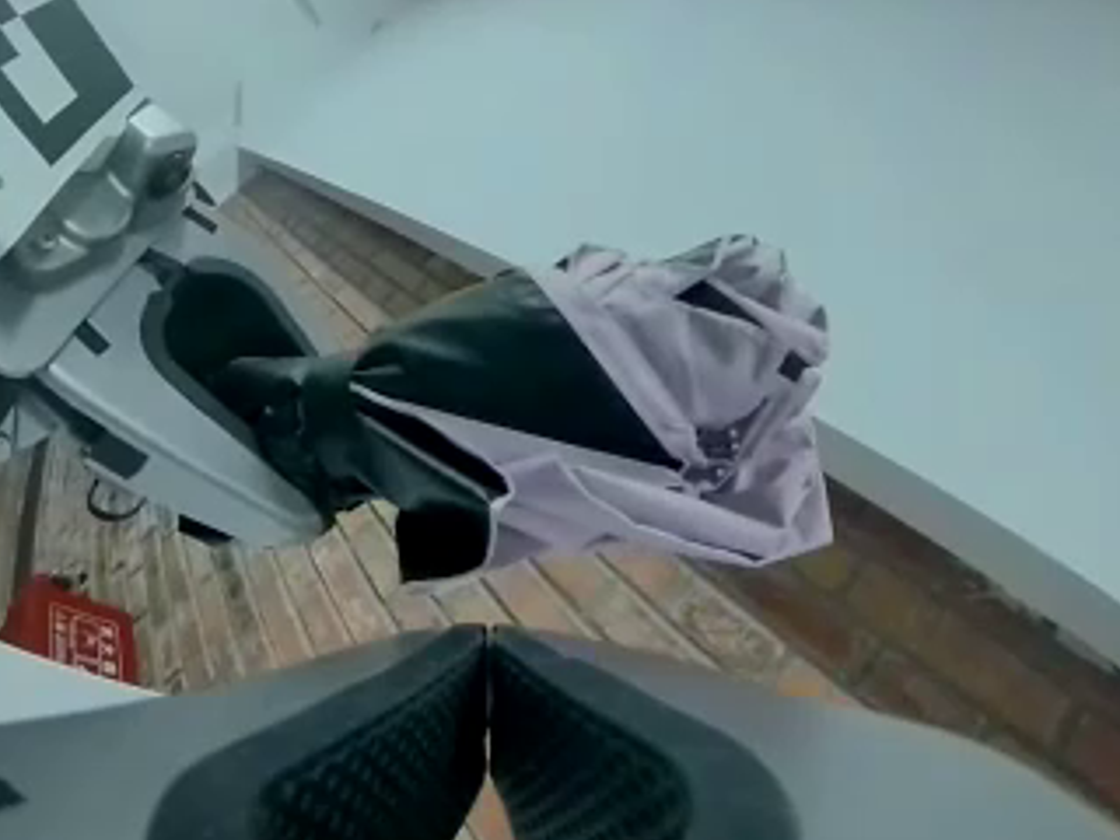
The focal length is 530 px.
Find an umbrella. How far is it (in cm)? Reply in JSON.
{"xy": [596, 400], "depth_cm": 13.2}
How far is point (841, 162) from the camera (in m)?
0.535
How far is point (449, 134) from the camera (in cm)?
109.0
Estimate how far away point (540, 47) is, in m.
1.210
